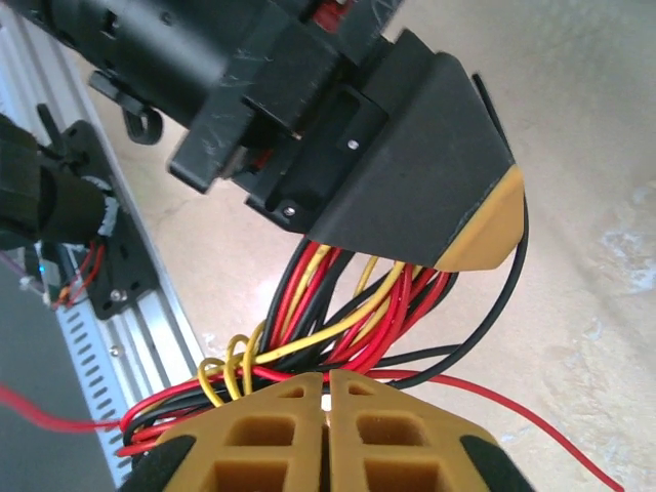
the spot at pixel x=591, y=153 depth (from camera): 10.5 in
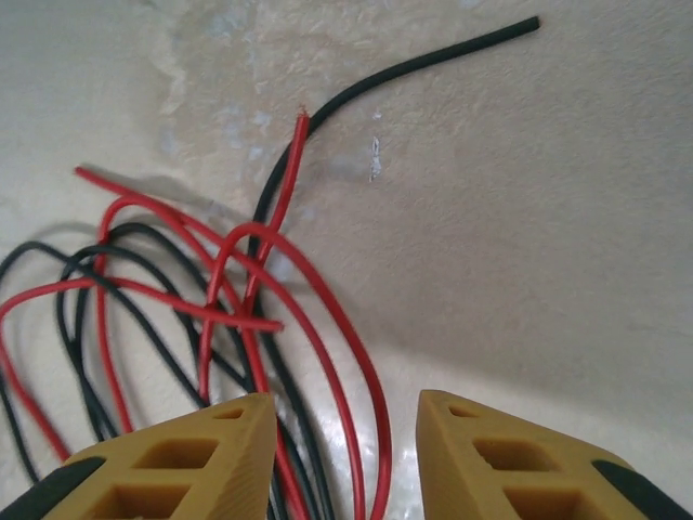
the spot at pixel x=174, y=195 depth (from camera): 5.5 in
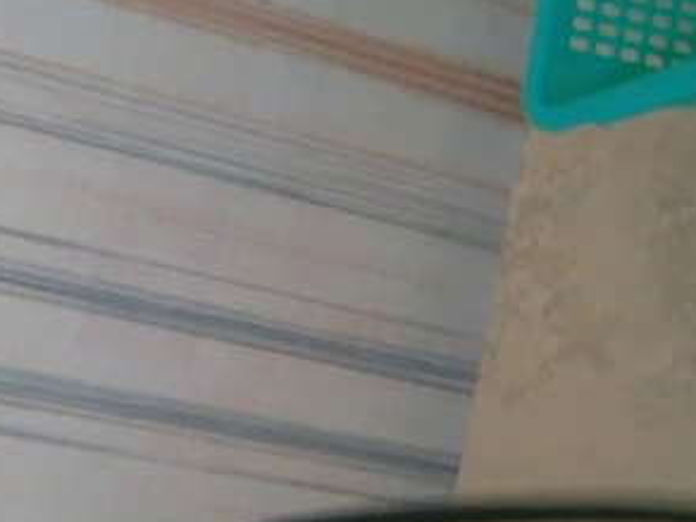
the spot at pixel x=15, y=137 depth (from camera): 24.9 in
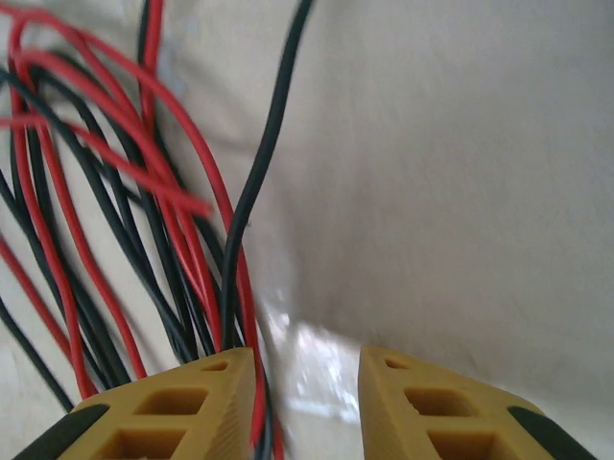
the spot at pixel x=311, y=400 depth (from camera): 4.5 in
